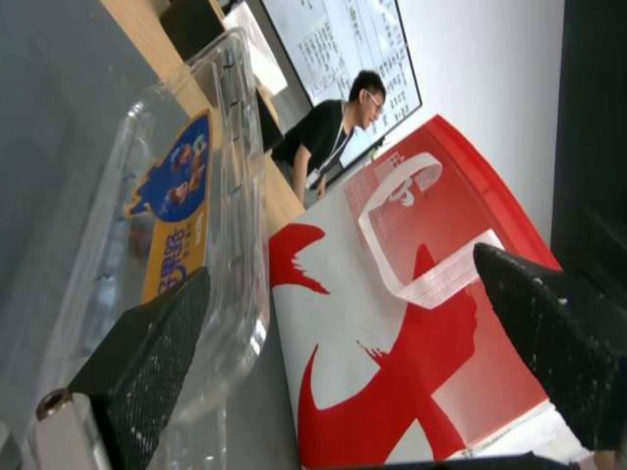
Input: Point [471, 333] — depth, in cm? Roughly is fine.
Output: roughly 28 cm
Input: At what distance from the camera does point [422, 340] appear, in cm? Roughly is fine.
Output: roughly 30 cm
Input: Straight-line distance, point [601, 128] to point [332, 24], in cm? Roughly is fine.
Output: roughly 249 cm
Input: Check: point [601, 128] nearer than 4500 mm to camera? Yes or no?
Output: yes
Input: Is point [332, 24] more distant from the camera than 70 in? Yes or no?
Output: yes
